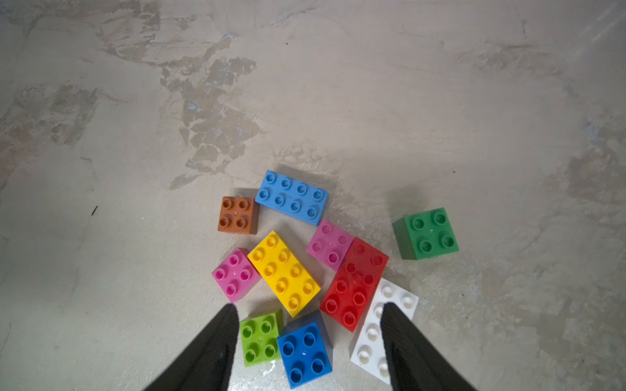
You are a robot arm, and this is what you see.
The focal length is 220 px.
**I need to know which of the spot at pixel [132, 211] and the spot at pixel [413, 244] is farther from the camera. Tell me briefly.**
Looks like the spot at pixel [132, 211].

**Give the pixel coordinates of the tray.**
I don't see any tray in this image.

**Checking: how far is the lime brick from my camera right now? Tell me briefly.**
Around 7.2 inches.

